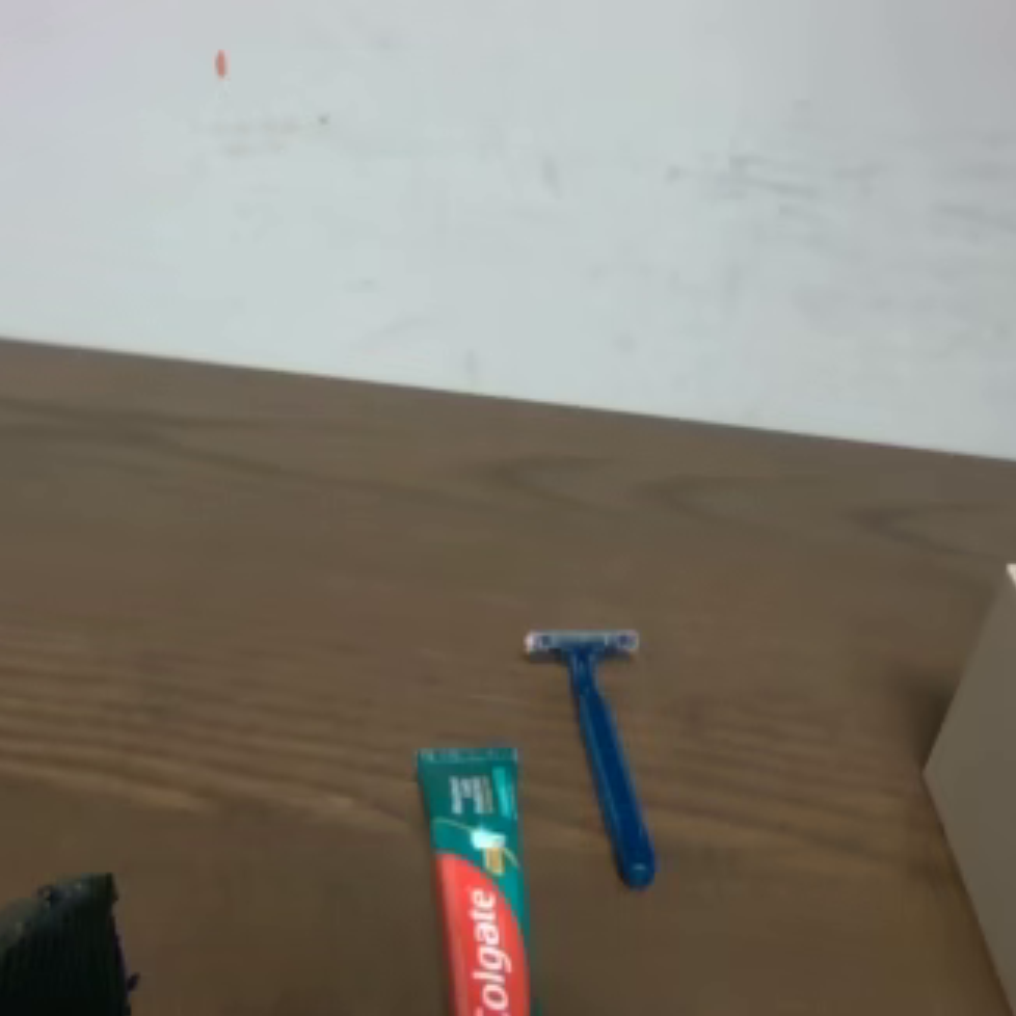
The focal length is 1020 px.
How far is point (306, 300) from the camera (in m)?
0.589
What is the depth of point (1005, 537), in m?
0.542
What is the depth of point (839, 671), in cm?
42.0
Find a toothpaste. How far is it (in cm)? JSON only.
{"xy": [465, 774], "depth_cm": 32.6}
